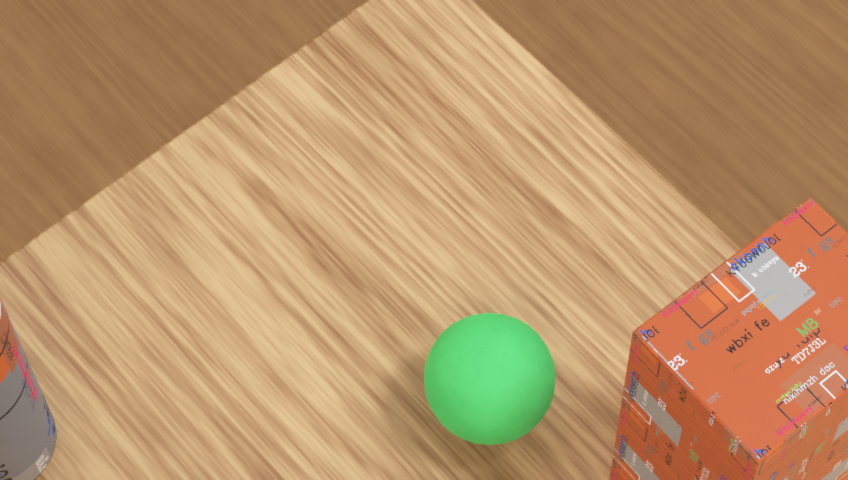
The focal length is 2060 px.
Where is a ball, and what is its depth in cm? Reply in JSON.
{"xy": [489, 378], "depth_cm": 85.8}
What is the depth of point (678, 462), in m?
0.781
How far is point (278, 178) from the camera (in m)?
0.969
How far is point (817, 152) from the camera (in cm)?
171.8
